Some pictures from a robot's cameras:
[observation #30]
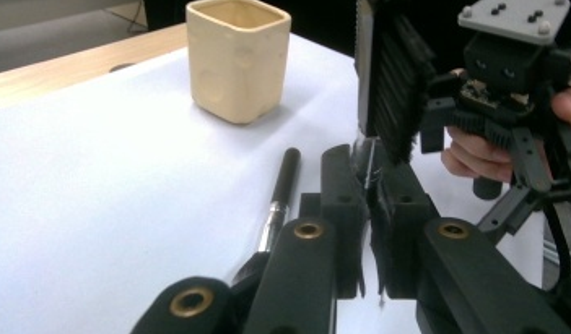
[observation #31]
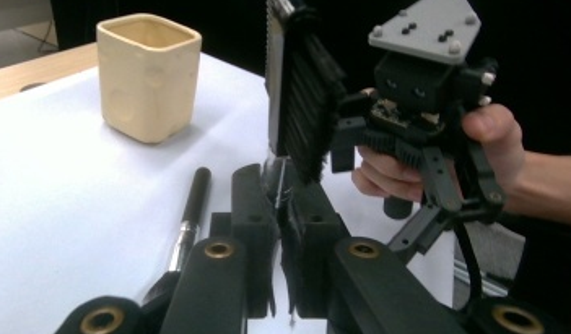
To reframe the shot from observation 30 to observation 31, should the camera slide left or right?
right
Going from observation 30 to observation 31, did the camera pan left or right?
right
